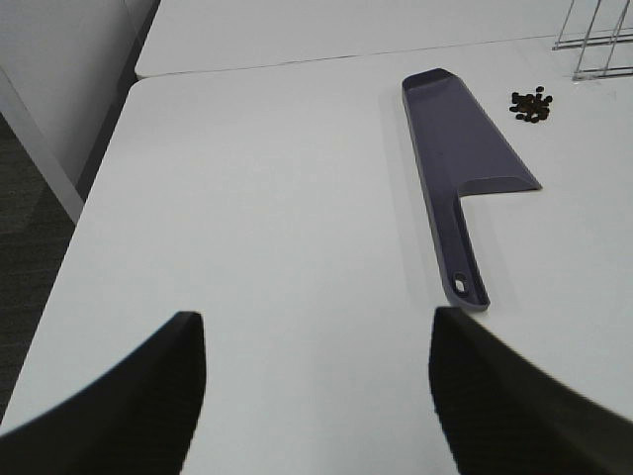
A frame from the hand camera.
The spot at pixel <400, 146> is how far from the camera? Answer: Roughly 54 cm
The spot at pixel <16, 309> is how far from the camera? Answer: Roughly 132 cm
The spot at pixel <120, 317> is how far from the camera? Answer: Roughly 42 cm
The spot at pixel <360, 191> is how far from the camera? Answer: Roughly 50 cm
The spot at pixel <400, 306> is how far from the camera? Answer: Roughly 41 cm
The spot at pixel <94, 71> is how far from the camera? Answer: Roughly 66 cm
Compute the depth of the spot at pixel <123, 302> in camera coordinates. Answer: Roughly 43 cm
